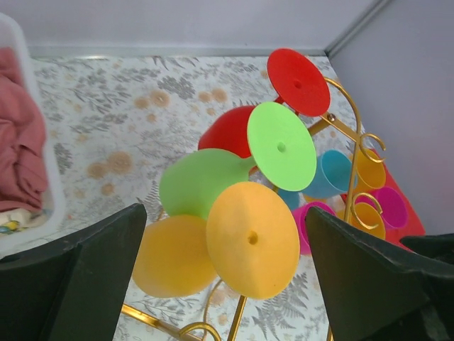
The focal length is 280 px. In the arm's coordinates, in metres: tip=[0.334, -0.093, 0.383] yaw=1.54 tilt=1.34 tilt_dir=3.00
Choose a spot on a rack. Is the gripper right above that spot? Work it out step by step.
Rack: pixel (328, 118)
Spot straight below the gripper: (207, 218)
Error right in the picture ≈ 0.128 m
Error up in the picture ≈ 0.118 m
Picture right, in the arm's axes = (cos(yaw), sin(yaw)) = (cos(1.54), sin(1.54)) = (0.031, 1.000)
Picture up, in the arm's axes = (-sin(yaw), cos(yaw)) = (-1.000, 0.031)
Move = error right × picture right + error up × picture up = 0.128 × (0.031, 1.000) + 0.118 × (-1.000, 0.031) = (-0.114, 0.132) m
New position = tip + move = (0.334, -0.093) + (-0.114, 0.132) = (0.220, 0.039) m
Length of the move = √((-0.114)² + 0.132²) = 0.174 m
Lined up (within 0.02 m)? 0.174 ≥ 0.02, so no
